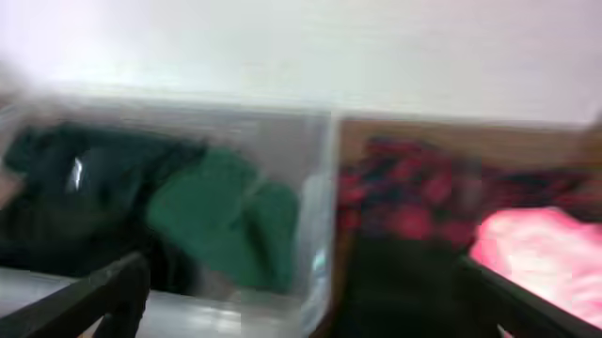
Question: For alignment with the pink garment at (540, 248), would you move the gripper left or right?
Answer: Right.

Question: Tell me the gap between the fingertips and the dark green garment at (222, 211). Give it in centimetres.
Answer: 23.3 centimetres.

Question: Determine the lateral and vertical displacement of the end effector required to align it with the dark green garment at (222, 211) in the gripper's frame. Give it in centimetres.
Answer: 7.9 centimetres to the left and 10.0 centimetres down.

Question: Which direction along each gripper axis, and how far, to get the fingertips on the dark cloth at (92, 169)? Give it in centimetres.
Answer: 23.0 centimetres to the left, 7.0 centimetres down and 23.2 centimetres forward.

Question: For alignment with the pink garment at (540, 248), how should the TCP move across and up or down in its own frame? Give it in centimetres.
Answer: 26.4 centimetres to the right and 14.6 centimetres down.

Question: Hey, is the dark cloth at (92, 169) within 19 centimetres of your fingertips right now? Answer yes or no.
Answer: No.

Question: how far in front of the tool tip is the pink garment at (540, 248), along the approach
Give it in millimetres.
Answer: 194 millimetres.

